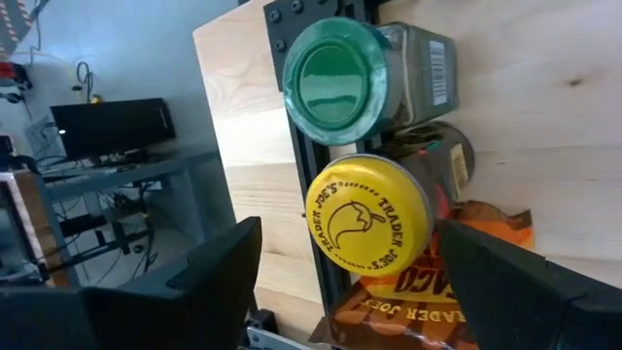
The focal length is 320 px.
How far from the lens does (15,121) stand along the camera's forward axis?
138.62 inches

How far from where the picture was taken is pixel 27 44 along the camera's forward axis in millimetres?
3040

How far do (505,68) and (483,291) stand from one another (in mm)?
137

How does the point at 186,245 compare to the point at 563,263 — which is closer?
the point at 563,263

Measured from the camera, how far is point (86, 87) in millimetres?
2499

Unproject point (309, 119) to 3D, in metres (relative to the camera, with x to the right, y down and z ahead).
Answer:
(-0.002, -0.022, 0.118)

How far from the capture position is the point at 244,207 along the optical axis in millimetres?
331

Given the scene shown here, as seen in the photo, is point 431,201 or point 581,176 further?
point 581,176

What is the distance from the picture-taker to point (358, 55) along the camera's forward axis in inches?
4.06

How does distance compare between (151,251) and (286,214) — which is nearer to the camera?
(286,214)

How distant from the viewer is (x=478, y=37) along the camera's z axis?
0.556 feet

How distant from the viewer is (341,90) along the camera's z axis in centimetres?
10.9

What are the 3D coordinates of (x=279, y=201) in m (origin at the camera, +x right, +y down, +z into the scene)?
(-0.033, 0.022, 0.298)

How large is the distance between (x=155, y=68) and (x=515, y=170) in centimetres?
206.6

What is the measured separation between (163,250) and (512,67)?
212.8 centimetres

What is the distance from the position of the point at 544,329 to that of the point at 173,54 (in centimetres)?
196.9

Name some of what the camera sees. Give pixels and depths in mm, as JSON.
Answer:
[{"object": "green-lidded jar", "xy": [334, 83], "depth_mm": 109}, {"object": "yellow-lidded jar", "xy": [367, 216], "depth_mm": 112}, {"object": "orange packet", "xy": [442, 291], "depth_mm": 135}]

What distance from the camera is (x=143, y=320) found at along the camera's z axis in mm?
46
